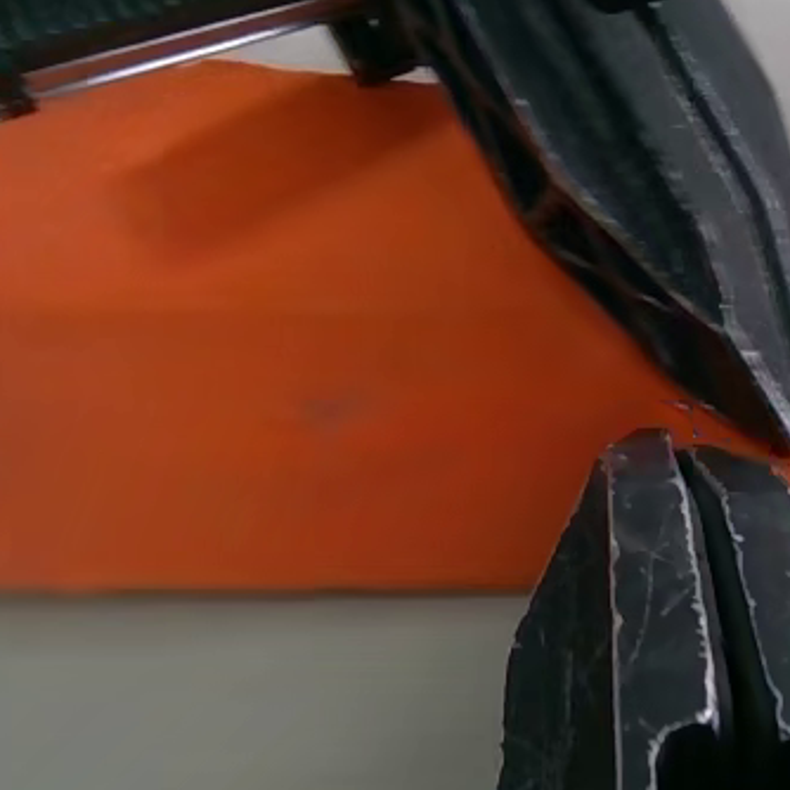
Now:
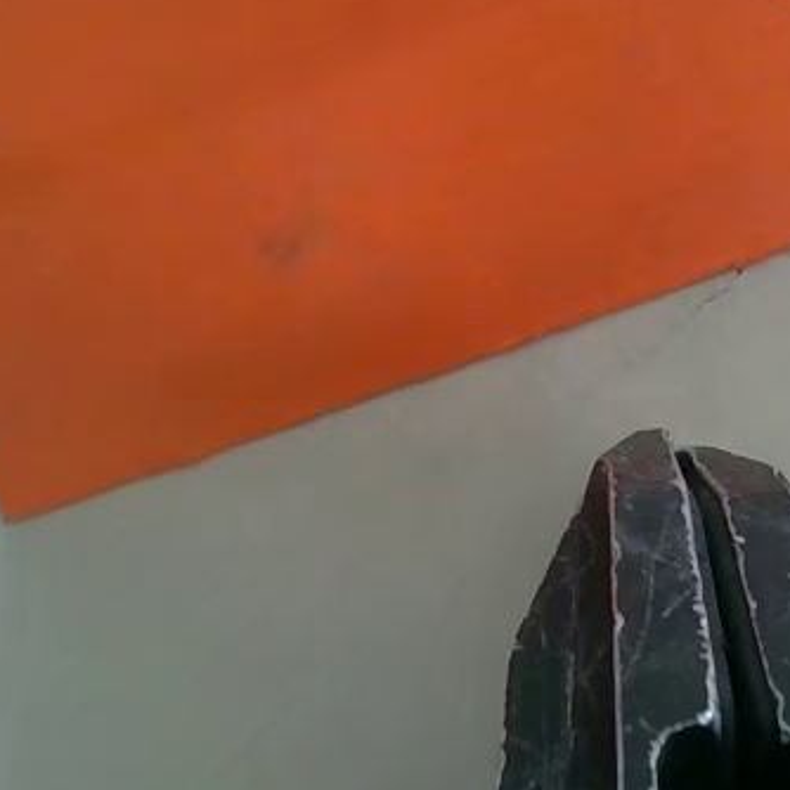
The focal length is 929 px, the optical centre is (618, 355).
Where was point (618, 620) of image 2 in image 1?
on the gripper
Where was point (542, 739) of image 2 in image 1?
on the gripper
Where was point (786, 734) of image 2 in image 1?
on the gripper
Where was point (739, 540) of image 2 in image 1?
on the gripper
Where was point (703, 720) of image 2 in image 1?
on the gripper
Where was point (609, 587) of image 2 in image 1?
on the gripper
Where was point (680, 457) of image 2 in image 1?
on the gripper
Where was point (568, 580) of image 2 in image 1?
on the gripper
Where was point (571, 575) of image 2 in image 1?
on the gripper
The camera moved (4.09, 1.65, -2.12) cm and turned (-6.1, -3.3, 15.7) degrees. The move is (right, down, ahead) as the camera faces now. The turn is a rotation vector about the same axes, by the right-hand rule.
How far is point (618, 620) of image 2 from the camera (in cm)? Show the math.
Match in image 1: it moves with the camera, so can't triangulate
Estimated depth ~ 6.5 cm
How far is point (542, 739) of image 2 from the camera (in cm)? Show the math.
Match in image 1: it moves with the camera, so can't triangulate
Estimated depth ~ 6.0 cm
